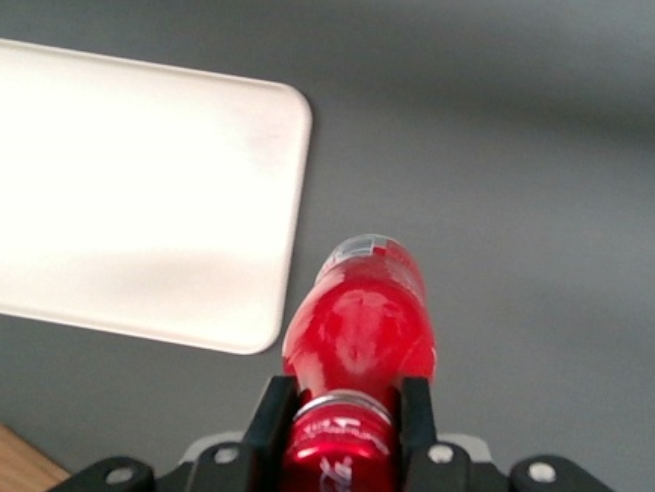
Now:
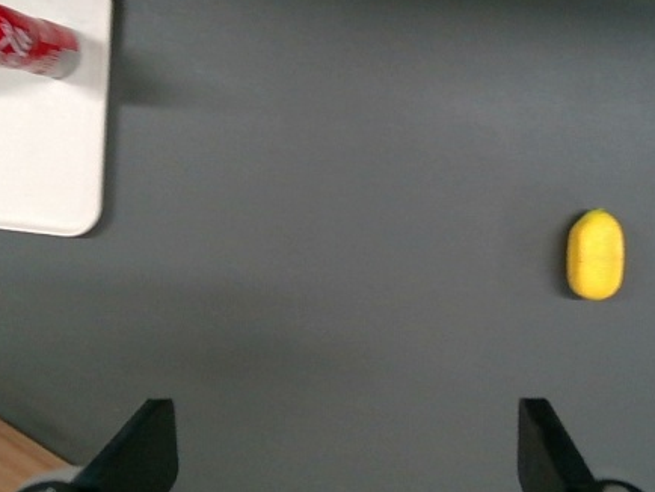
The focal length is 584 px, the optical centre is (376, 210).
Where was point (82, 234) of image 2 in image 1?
[259, 352]
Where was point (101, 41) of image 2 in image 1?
[293, 154]
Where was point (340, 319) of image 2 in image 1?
[514, 448]
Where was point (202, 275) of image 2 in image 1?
hidden
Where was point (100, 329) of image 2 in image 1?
hidden
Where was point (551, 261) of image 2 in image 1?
out of view
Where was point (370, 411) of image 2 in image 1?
out of view
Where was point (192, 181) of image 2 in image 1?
hidden
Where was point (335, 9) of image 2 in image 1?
[535, 142]
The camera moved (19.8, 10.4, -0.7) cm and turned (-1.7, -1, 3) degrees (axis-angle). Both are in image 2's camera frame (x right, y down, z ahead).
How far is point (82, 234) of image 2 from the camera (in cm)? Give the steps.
Match in image 1: (259, 352)
Lens distortion: small
With the camera's turn undone = (259, 352) rotated by (1.7, 1, -3) degrees = (277, 339)
Disparity in x = 277 - 82 = 195 px
Pixels from centre = 277 - 376 = -99 px
Depth = (focal length · move right - pixels from centre · move ahead) / disparity = (584 · 19.8 - (-99) · (-0.7)) / 195 = (11563.2 - 69.3) / 195 = 11493.9 / 195 = 58.9 cm
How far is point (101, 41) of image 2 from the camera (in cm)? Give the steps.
Match in image 1: (293, 154)
Lens distortion: small
With the camera's turn undone = (293, 154) rotated by (1.7, 1, -3) degrees = (300, 141)
Disparity in x = 300 - 101 = 199 px
Pixels from centre = 300 - 376 = -76 px
Depth = (focal length · move right - pixels from centre · move ahead) / disparity = (584 · 19.8 - (-76) · (-0.7)) / 199 = (11563.2 - 53.2) / 199 = 11510 / 199 = 57.8 cm
